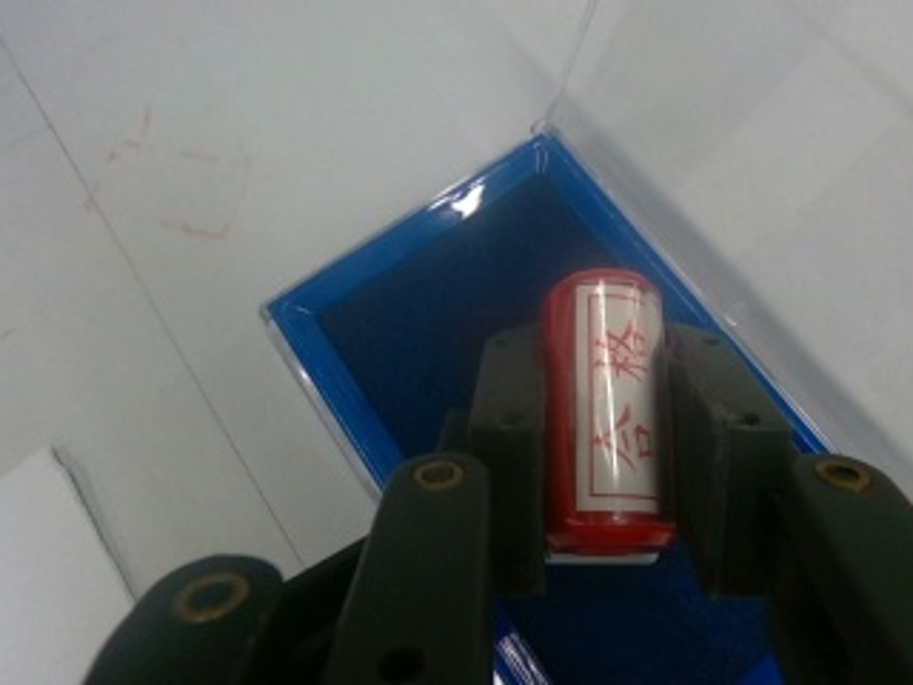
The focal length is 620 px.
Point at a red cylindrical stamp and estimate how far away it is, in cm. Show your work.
Location: (603, 329)
Edges: (605, 269), (609, 555)
Size in the image = sqrt((609 - 605)**2 + (555 - 269)**2) = 286 px
Actual size ~ 4.3 cm
Distance = focal length * actual size / size in the image = 620 * 4.3 / 286 = 9.3 cm
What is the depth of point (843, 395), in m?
0.153
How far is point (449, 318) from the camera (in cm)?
14.4
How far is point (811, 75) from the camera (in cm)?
18.3
